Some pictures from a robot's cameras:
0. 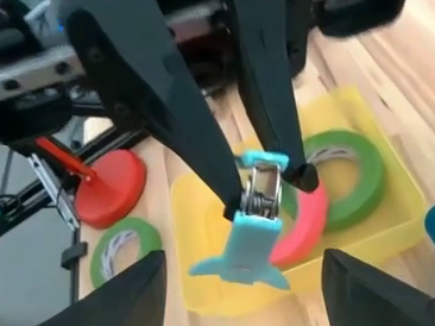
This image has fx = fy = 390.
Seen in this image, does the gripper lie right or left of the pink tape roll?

Left.

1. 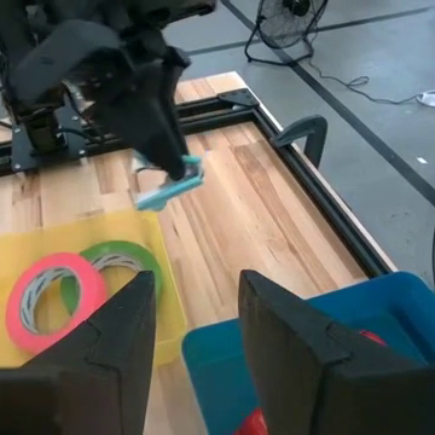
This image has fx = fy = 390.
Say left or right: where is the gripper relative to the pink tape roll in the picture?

Right.

